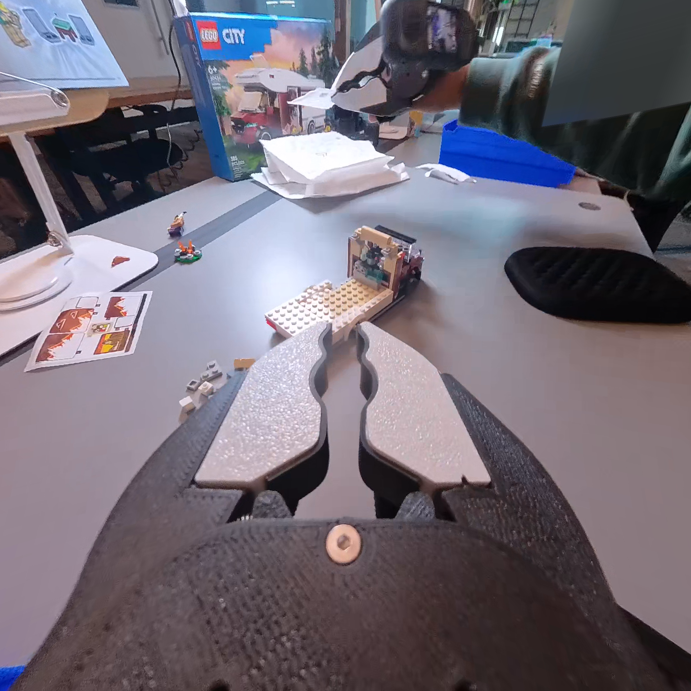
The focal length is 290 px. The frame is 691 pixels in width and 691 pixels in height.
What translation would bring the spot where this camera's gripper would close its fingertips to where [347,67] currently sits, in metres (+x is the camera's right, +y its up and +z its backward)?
(0.003, 0.353, -0.233)

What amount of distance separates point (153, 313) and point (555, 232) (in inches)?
21.83

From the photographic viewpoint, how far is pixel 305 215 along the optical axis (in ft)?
1.555

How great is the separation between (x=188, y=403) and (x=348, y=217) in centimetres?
37.7

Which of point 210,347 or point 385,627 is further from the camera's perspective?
point 210,347

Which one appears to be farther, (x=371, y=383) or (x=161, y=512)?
(x=371, y=383)

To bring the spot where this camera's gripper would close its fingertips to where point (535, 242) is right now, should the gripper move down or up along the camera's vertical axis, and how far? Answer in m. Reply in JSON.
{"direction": "up", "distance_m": 0.140}

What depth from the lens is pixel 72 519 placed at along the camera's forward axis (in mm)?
170

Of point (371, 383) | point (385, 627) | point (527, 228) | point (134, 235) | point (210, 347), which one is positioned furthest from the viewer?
point (527, 228)

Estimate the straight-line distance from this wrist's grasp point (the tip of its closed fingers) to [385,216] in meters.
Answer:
0.394

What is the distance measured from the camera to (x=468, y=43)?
0.304m

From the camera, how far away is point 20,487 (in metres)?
0.182

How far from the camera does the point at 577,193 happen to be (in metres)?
0.561

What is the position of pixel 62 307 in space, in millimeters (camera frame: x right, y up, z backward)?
(-288, 39, -295)

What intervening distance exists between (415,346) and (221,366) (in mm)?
176

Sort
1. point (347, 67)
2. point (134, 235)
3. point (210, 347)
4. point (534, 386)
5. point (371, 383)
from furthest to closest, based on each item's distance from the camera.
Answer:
point (134, 235), point (347, 67), point (210, 347), point (534, 386), point (371, 383)

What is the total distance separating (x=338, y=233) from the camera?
0.433 m

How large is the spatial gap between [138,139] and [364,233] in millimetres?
2322

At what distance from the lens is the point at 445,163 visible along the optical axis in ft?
2.285

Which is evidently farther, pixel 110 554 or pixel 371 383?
pixel 371 383

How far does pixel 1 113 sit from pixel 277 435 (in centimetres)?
35.9

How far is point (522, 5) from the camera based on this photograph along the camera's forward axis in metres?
4.382

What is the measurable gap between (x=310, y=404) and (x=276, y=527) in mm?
35

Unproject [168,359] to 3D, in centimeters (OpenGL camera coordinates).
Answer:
(-15.6, -1.2, -25.7)

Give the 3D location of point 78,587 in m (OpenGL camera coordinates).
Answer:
(-0.044, -0.040, -0.048)

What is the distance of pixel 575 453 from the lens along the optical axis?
7.99 inches

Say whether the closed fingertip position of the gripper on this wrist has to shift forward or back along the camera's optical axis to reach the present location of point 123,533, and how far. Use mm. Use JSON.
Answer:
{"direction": "back", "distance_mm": 90}
